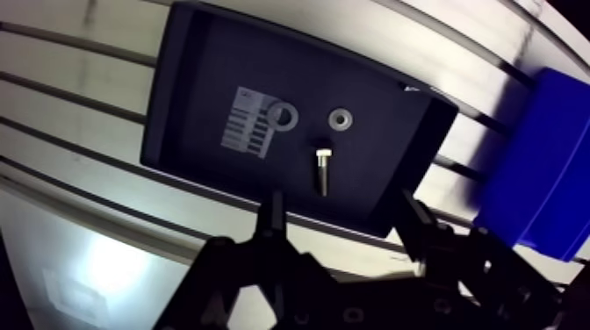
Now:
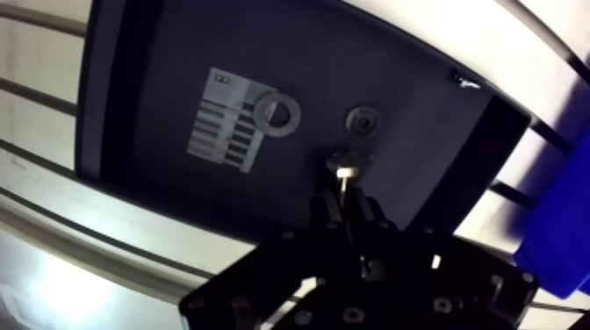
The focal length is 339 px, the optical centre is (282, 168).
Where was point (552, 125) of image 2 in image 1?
[490, 114]
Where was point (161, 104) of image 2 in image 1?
[204, 111]
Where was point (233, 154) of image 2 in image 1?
[253, 145]
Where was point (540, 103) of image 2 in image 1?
[476, 98]
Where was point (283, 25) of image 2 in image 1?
[284, 58]
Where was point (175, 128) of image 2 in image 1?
[212, 128]
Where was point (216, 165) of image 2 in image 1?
[241, 153]
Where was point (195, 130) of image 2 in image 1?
[227, 129]
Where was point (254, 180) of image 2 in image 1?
[267, 163]
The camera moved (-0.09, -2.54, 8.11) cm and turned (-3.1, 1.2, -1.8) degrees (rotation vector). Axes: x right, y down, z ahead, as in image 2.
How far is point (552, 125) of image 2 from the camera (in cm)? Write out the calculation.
Match in image 1: (490, 114)
Lens distortion: too large to triangulate
Depth by eye ~ 16.5 cm
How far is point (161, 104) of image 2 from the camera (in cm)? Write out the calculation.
Match in image 1: (204, 111)
Lens distortion: too large to triangulate
Depth by eye ~ 16.3 cm
